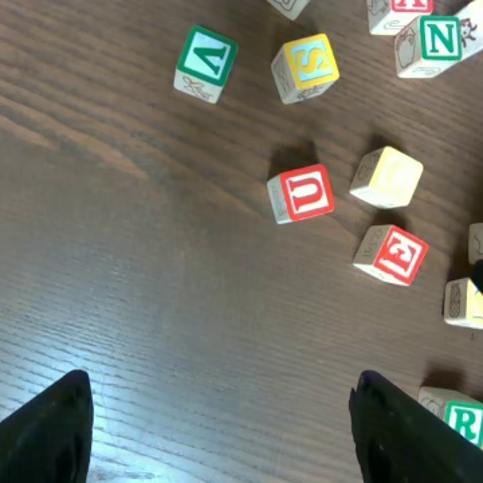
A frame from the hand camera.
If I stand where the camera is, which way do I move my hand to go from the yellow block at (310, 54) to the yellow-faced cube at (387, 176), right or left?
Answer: Right.
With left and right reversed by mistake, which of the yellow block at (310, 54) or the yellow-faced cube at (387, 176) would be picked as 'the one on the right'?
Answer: The yellow block.
